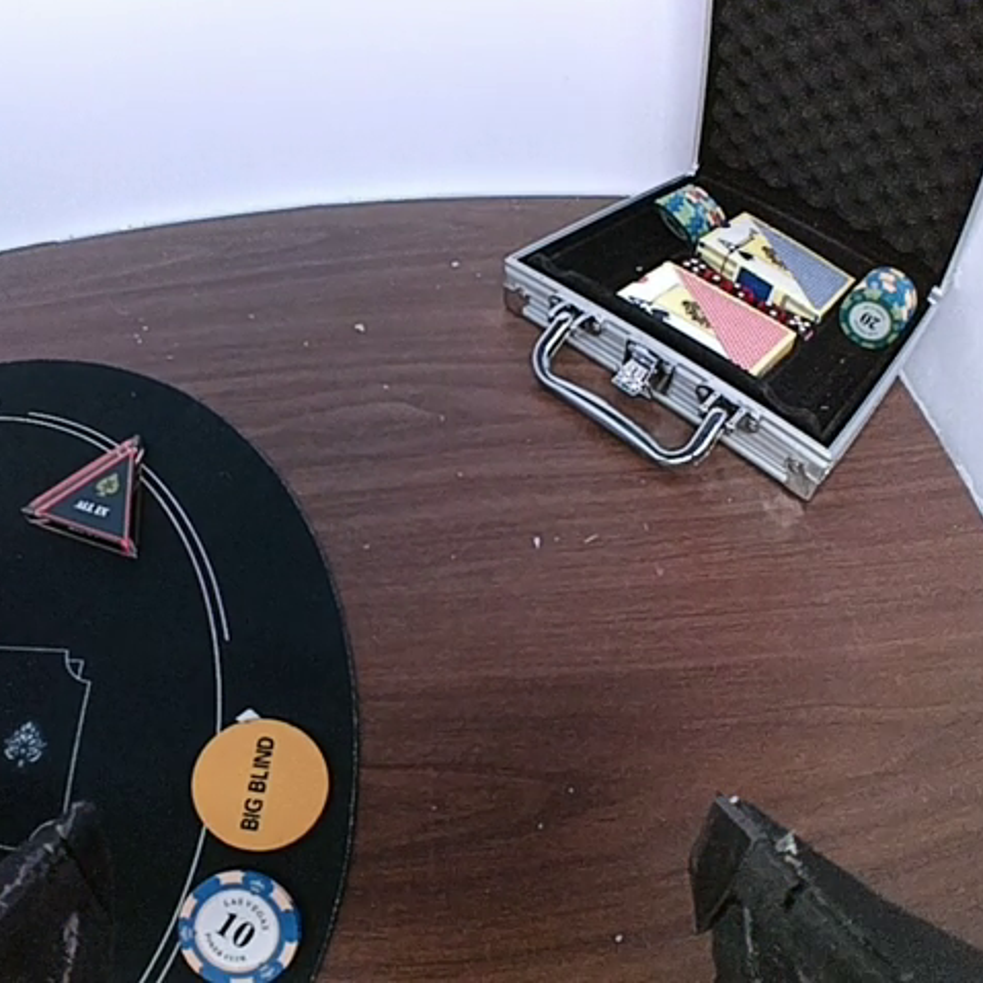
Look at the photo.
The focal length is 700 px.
**Determine the vertical component, in the gripper camera image, of the blue-white chip at (239,922)'s offset from the gripper's pointing line.
A. down 115mm B. up 115mm**
A

**teleop check: sideways distance from claw to the orange disc at (261,772)?
A. right 49mm B. left 49mm**
B

**I'd like the distance from the camera to the blue-white chip at (239,922).
A. 187mm B. 55mm C. 347mm D. 101mm**
A

**How far must the jaws travel forward to reach the level of the orange disc at (261,772)?
A. 204mm B. 407mm C. 103mm**
C

**What's the sideways correction so the jaws line up with the blue-white chip at (239,922)?
A. left 52mm B. right 52mm**
A

